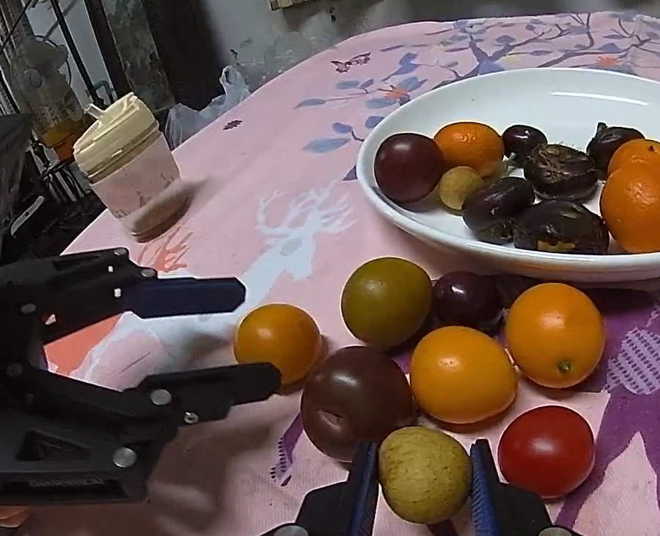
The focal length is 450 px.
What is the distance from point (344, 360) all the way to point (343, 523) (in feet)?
0.238

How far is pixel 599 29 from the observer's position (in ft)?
1.503

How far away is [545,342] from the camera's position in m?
0.135

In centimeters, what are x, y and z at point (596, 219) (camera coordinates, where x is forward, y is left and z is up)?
(16.7, -11.2, 2.5)

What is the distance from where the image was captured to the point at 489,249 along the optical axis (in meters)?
0.165

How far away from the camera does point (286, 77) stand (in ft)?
2.123

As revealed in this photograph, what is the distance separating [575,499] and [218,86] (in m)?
1.747

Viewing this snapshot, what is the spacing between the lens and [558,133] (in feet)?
0.921

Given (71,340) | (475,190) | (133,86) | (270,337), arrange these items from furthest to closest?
(133,86), (71,340), (475,190), (270,337)

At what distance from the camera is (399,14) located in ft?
3.725

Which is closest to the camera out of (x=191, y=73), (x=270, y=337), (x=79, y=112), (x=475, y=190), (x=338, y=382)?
(x=338, y=382)

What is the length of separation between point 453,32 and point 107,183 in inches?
20.18

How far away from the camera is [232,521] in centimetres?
15.4

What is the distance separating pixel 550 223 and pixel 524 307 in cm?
4.4

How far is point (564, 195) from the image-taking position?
21.1 centimetres

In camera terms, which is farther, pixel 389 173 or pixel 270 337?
pixel 389 173

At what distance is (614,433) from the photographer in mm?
125

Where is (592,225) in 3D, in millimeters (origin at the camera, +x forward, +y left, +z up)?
(163, -107, 21)

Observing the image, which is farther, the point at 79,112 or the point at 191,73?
the point at 79,112

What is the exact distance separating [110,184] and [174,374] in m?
0.270

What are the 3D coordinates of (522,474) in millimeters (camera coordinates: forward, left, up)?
(113, -56, -60)

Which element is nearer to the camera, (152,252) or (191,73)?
(152,252)

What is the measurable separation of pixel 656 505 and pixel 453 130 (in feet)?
0.704
